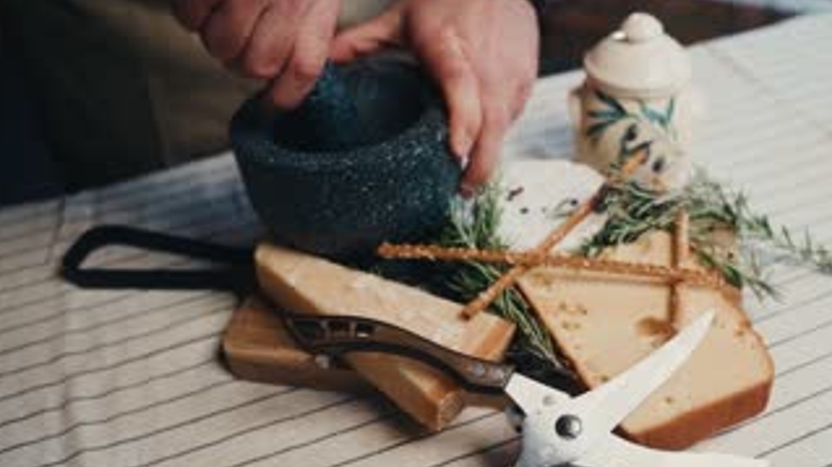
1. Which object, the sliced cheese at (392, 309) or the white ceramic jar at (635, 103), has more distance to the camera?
white ceramic jar
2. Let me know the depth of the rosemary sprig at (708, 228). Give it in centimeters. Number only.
66.5
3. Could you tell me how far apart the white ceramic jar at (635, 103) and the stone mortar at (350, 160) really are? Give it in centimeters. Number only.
19.9
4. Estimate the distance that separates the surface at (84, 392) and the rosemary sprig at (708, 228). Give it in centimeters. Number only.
38.2
